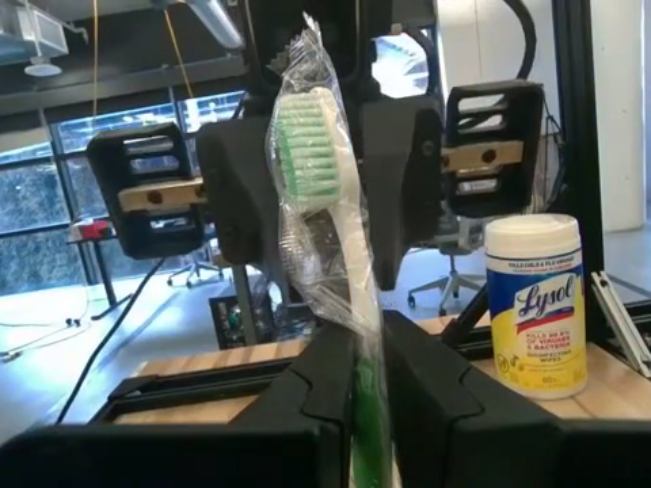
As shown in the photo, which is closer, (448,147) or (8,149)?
(448,147)

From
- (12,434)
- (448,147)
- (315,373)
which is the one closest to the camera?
(315,373)

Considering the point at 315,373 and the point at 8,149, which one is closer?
the point at 315,373

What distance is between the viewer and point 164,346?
328.3cm

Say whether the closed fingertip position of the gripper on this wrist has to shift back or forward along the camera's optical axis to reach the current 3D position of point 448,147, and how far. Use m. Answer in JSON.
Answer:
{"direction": "forward", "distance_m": 0.082}

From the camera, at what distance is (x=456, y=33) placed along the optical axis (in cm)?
451.2

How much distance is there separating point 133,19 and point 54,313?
9.889 feet

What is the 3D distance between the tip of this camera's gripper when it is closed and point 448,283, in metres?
3.150

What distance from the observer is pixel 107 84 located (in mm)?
4484

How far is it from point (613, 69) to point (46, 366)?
5280 mm

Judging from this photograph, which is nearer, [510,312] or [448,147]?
[448,147]

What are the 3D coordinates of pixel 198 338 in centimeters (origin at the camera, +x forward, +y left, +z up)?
(332.3, 95.9, -71.5)

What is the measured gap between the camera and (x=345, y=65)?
189 mm

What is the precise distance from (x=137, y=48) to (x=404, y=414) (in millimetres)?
5153

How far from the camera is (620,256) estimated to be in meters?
3.511

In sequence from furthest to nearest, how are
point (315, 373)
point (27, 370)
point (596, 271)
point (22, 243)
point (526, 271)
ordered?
1. point (22, 243)
2. point (27, 370)
3. point (596, 271)
4. point (526, 271)
5. point (315, 373)

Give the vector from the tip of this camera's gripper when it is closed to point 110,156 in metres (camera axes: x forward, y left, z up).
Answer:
(0.074, 0.100, 0.057)

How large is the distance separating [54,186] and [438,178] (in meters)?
5.363

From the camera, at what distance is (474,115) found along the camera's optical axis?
18.8cm

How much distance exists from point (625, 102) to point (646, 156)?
22.87 inches

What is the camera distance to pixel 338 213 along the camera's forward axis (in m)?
0.104

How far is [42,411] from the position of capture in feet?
8.464

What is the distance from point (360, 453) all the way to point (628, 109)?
15.979 feet

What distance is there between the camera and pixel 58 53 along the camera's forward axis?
14.252 ft

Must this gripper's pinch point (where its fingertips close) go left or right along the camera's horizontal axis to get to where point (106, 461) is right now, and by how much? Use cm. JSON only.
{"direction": "left", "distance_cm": 2.8}

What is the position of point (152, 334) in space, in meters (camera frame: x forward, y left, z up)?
(3.588, 1.414, -0.740)

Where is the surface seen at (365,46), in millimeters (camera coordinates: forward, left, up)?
(185, -17, 83)
